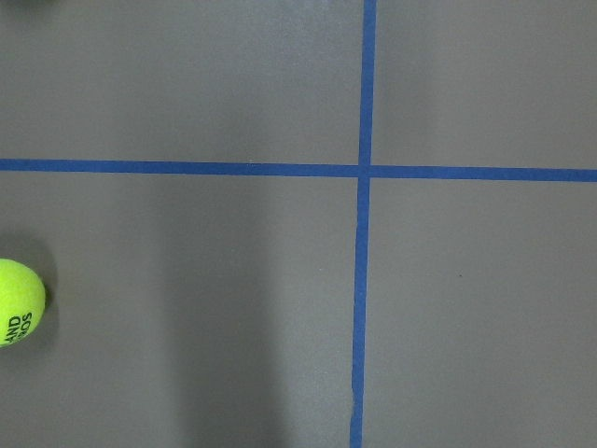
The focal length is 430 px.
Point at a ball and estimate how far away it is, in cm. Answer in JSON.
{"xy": [21, 287], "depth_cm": 32.4}
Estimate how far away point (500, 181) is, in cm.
35.0
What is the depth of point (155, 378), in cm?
36.7
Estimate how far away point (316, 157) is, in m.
0.35
